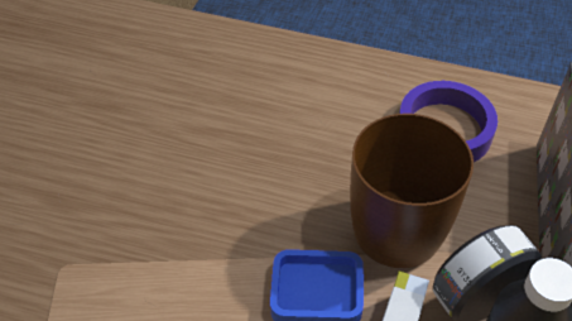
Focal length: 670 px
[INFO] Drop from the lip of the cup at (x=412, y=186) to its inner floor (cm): 9.3
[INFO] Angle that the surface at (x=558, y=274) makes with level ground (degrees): 0
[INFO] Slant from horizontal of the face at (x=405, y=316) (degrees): 0
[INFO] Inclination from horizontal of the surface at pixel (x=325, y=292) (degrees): 0
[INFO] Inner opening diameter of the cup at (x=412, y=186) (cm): 9.2
